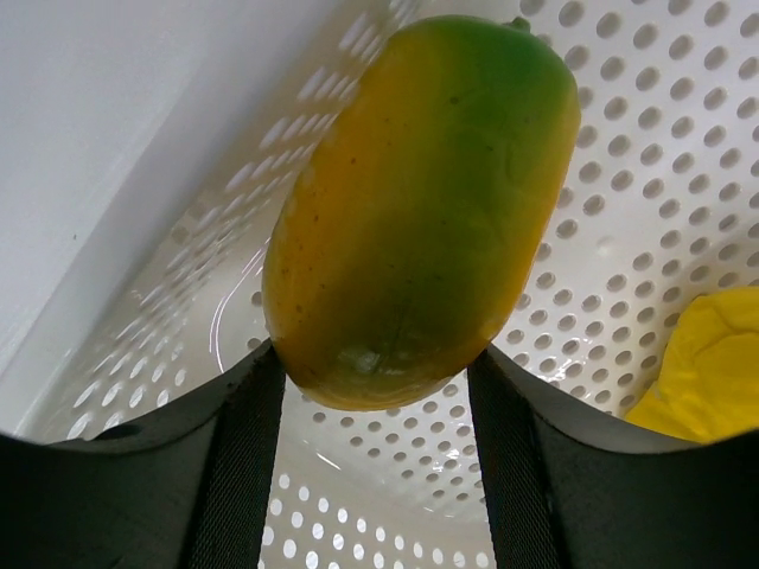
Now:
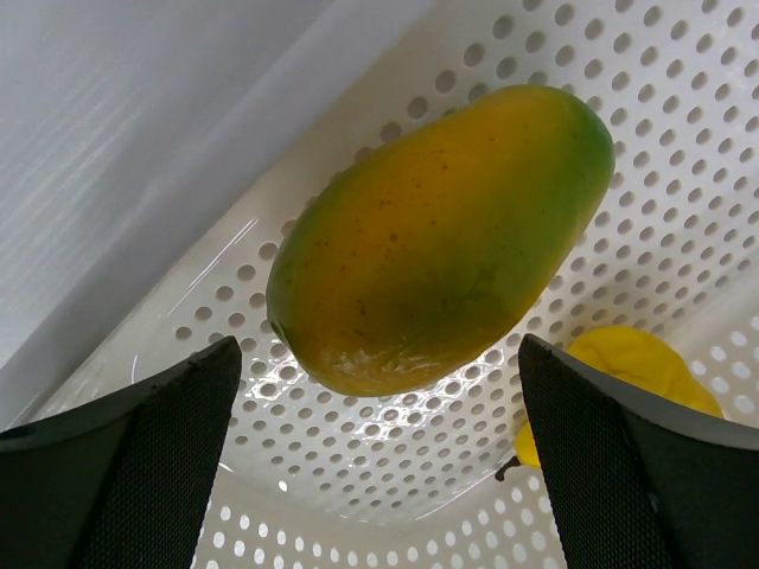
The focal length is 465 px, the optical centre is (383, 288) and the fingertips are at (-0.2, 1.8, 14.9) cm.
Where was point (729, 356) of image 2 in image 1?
out of view
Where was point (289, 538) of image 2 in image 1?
[389, 536]
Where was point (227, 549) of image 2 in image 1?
[326, 541]
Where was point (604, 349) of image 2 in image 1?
[727, 307]
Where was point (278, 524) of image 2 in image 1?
[376, 520]
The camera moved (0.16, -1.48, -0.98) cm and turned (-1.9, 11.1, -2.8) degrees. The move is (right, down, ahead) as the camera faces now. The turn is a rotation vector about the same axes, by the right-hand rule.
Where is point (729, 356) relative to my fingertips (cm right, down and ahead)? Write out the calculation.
Same point in image 1: out of view, so can't triangulate
Estimated depth ≈ 21.4 cm
Right of the camera ≈ 16.2 cm
Down from the camera ≈ 3.2 cm
Offset = (right, down, depth) − fingertips = (16.2, 3.2, 21.4) − (-0.2, 1.8, 14.9) = (16.4, 1.4, 6.5) cm
Would closing now pinch that exact spot? no
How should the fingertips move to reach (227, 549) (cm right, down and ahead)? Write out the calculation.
Same point in image 1: (326, 541)
Lens distortion: small
Without the rotation = (326, 541) rotated by (1.9, -11.1, 2.8) degrees = (220, 527)
Disparity in y = 527 − 549 = -22 px
Pixels from centre = 527 − 288 = 239 px
Depth = (focal length × move down − pixels from centre × move ahead) / disparity = (465 × (-1.48) − 239 × (-0.98)) / (-22) = (-688.2 − (-234.22)) / (-22) = -453.98 / (-22) = 20.6 cm
Right of the camera ≈ -7.0 cm
Down from the camera ≈ 11.7 cm
Offset = (right, down, depth) − fingertips = (-7.0, 11.7, 20.6) − (-0.2, 1.8, 14.9) = (-6.8, 9.9, 5.7) cm
Would closing now pinch that exact spot? no
